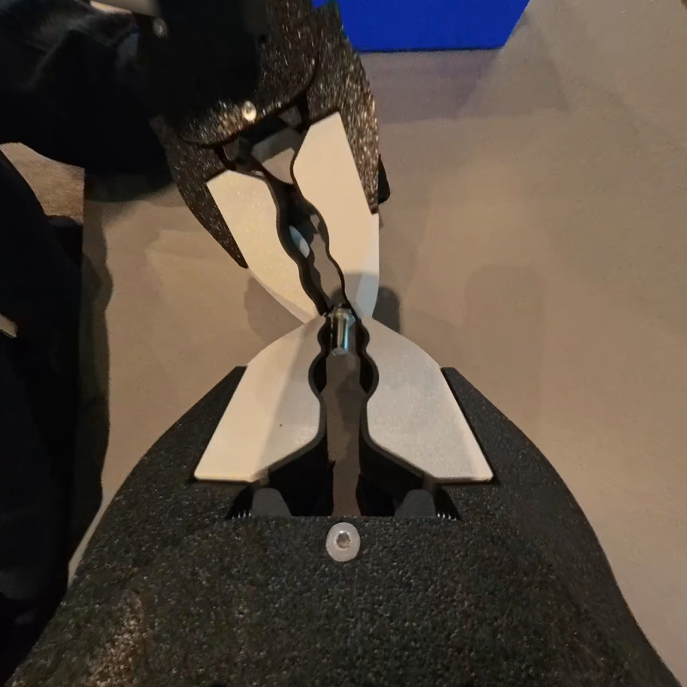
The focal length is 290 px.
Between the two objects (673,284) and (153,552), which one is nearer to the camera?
(153,552)

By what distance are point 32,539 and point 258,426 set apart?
6.05 inches

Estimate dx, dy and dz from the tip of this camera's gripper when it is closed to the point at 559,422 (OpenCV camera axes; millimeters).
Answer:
(139, 61, 43)

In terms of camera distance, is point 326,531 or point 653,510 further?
point 653,510

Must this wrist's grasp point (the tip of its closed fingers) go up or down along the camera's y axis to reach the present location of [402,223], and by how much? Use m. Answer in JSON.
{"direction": "up", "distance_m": 0.079}

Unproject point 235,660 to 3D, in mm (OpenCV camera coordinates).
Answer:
(-14, 41, 37)

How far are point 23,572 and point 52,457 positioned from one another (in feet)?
0.161

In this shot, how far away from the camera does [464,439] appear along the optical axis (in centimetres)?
7.0

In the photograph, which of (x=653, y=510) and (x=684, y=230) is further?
(x=684, y=230)

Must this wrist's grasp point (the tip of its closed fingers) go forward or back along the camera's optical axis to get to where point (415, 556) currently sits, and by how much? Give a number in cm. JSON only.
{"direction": "back", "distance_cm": 9.6}

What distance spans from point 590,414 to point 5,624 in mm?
328

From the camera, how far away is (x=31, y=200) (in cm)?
16.4

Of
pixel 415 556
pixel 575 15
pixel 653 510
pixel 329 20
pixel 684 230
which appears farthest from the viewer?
pixel 575 15

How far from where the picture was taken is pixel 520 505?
57 millimetres

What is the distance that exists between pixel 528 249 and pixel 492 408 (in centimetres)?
19.0

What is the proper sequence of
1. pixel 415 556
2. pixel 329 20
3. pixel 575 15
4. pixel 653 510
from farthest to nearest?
1. pixel 575 15
2. pixel 653 510
3. pixel 329 20
4. pixel 415 556

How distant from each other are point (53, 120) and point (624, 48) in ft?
1.597

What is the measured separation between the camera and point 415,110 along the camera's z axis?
9.57 inches

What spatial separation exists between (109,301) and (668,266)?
0.401 m

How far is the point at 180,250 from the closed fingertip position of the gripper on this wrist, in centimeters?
13.6

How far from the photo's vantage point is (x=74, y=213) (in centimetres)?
20.0

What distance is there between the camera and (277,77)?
4.33 inches

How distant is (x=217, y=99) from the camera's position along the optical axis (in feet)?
0.377

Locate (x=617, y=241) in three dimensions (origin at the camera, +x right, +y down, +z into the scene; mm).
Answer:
(212, -79, 223)

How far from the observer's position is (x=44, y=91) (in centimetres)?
17.1

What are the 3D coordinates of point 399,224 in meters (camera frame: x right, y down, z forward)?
(0.042, -0.088, 0.214)

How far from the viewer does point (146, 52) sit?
11.2 centimetres
